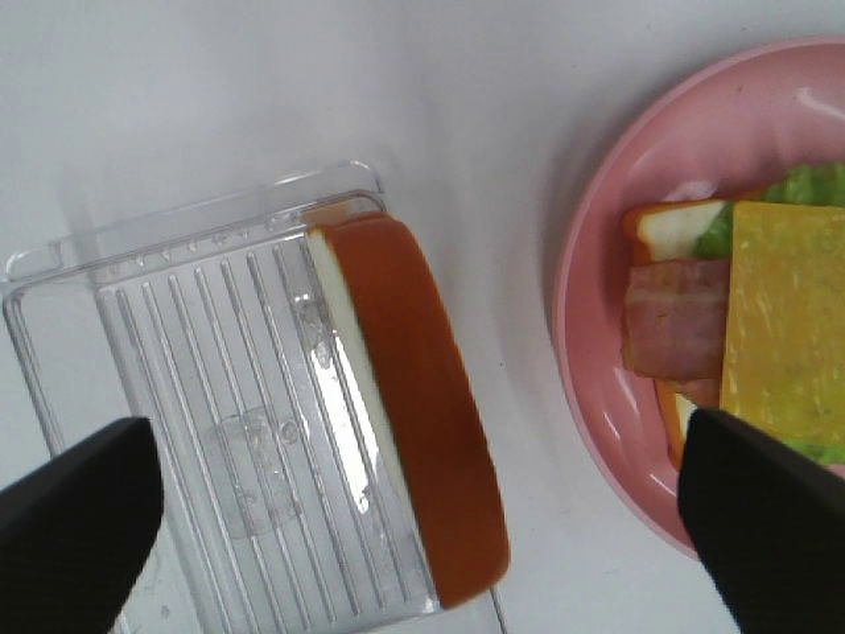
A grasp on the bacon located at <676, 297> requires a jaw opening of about 3.7 cm.
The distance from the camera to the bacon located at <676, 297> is 24.1 cm.
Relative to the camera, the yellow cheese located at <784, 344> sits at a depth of 24.2 cm.
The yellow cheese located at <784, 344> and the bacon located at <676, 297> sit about 4.3 cm from each other.
